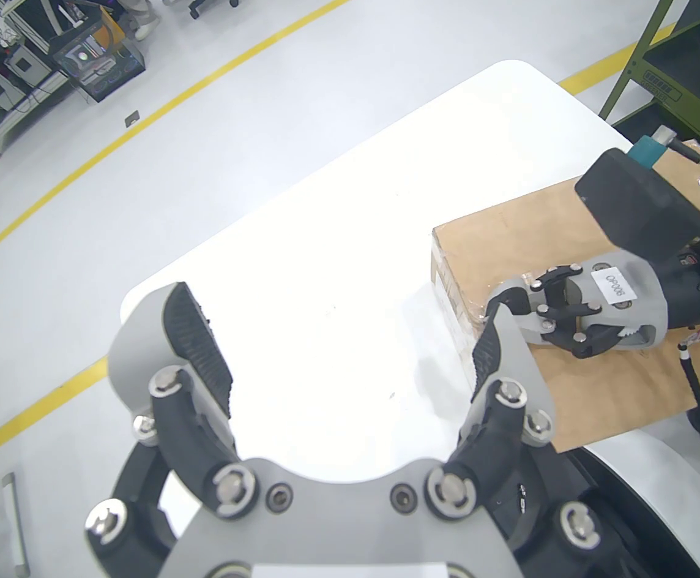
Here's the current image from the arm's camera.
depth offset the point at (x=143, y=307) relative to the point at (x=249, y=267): -48 centimetres.
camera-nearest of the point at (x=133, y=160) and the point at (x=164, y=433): The point at (x=164, y=433).
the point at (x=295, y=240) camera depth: 56 centimetres.
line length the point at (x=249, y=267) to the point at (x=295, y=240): 11 centimetres.
